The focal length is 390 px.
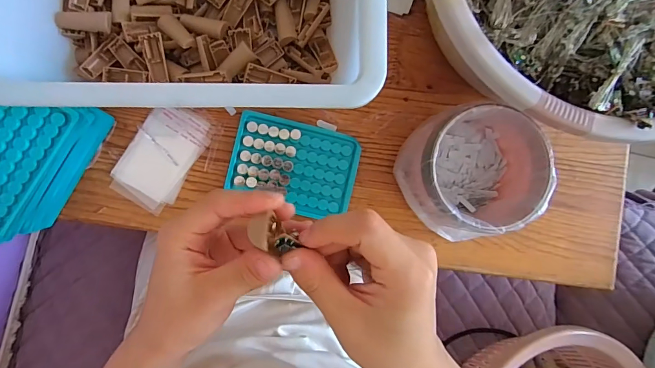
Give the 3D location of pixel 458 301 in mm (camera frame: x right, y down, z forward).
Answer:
(175, 157, 548)

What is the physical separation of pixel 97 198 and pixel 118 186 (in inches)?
1.02

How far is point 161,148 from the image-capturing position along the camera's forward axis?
398 mm

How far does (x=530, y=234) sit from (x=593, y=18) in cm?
23.9

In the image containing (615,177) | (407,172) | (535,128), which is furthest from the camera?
(615,177)

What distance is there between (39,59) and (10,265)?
0.265m

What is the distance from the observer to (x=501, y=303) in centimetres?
56.0

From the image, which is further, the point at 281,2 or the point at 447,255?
the point at 447,255

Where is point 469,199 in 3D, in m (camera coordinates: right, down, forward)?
(0.149, 0.016, 0.428)

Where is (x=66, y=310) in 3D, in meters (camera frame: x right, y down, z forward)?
(-0.335, 0.162, 0.474)

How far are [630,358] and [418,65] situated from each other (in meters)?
0.404

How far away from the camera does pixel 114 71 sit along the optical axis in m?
0.358

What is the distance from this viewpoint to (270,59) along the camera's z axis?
385 millimetres

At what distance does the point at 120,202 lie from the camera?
0.393 meters

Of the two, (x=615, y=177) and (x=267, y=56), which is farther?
(x=615, y=177)

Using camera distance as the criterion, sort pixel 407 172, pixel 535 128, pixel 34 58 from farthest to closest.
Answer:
pixel 407 172 > pixel 535 128 > pixel 34 58

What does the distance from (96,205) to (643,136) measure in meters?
0.510

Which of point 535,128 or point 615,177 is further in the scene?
point 615,177

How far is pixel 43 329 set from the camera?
0.470 m

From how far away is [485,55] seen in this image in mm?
315

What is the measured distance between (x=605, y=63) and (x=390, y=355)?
308 millimetres

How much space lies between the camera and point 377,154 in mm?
437

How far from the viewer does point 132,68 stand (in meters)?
0.364
